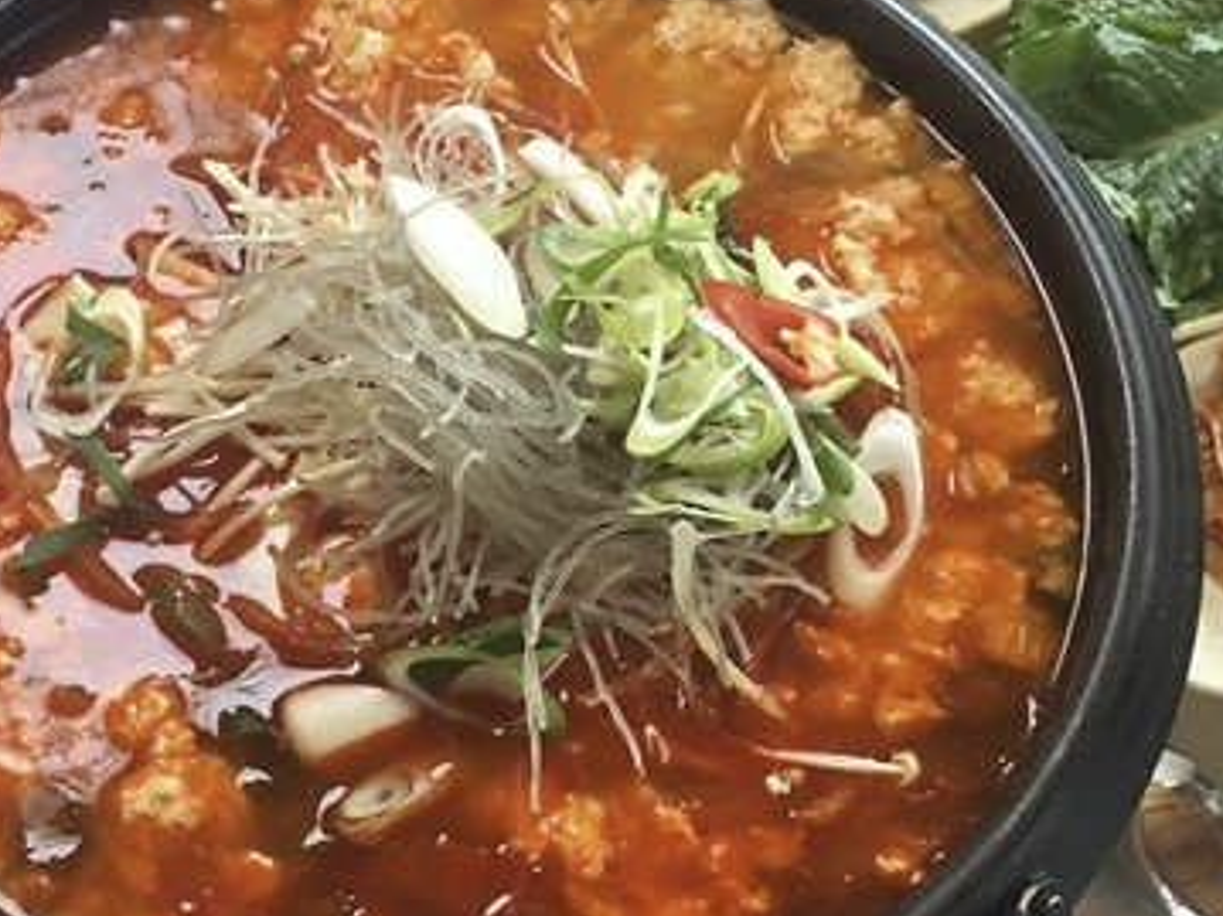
need width of the red chili slice seen at (768,328)
[inches] A gripper closing on the red chili slice seen at (768,328) needs an opening of about 0.5 in.
Let me know the depth of the red chili slice seen at (768,328). [inches] The distance between the lens and the red chili slice seen at (768,328) is 27.9 in.
